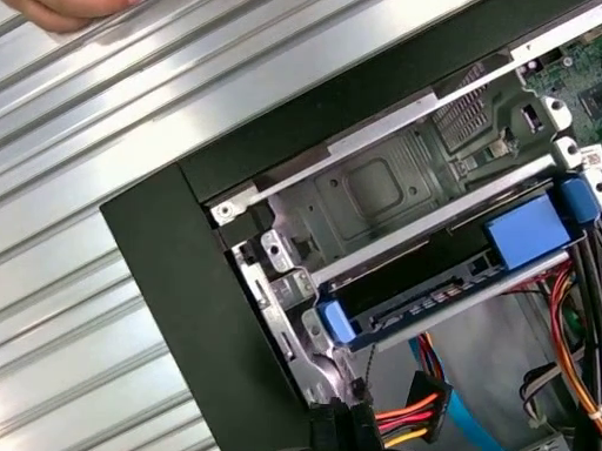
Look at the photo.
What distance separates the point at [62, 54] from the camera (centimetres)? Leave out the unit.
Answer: 36.1
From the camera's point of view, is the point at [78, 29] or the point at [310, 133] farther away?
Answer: point at [78, 29]
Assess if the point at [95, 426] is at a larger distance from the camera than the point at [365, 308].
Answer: yes
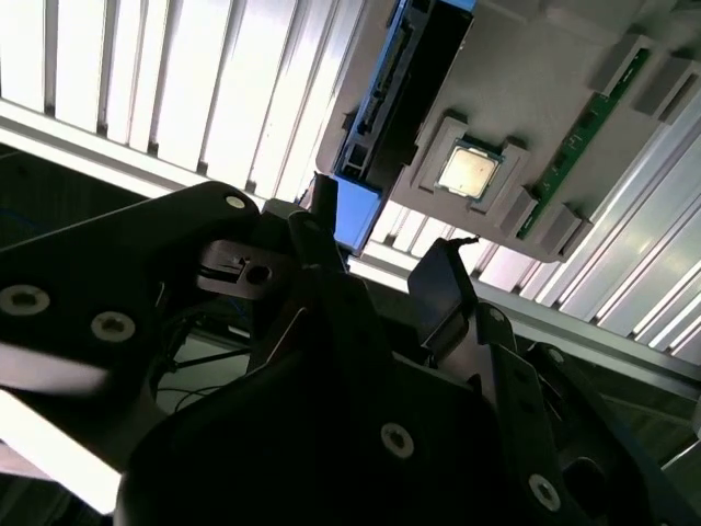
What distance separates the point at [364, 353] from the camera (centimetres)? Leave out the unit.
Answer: 7.6
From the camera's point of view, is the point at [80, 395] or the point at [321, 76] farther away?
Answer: point at [321, 76]
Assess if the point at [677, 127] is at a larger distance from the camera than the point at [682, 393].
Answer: no
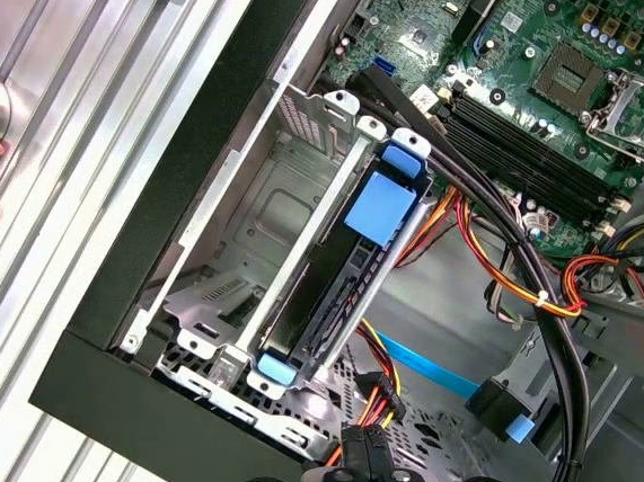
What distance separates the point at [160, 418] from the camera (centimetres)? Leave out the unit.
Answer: 18.2
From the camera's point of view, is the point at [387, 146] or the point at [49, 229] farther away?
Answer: point at [49, 229]
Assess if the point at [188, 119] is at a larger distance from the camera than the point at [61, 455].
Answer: no
